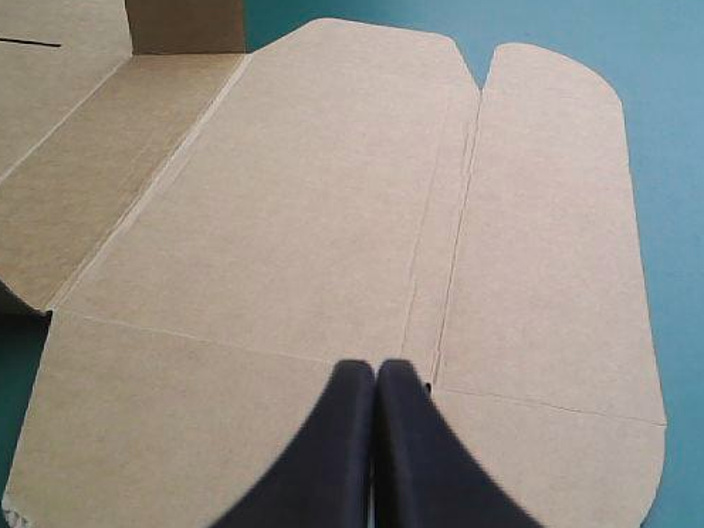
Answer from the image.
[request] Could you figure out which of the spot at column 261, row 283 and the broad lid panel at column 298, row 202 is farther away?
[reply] The broad lid panel at column 298, row 202.
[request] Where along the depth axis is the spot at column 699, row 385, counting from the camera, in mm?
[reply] 317 millimeters from the camera.
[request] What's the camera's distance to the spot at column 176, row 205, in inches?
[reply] About 16.3 inches.
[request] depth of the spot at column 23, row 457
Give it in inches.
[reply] Roughly 11.5 inches.
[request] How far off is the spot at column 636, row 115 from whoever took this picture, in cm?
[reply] Depth: 48.9 centimeters.
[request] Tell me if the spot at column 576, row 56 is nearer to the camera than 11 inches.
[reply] No.
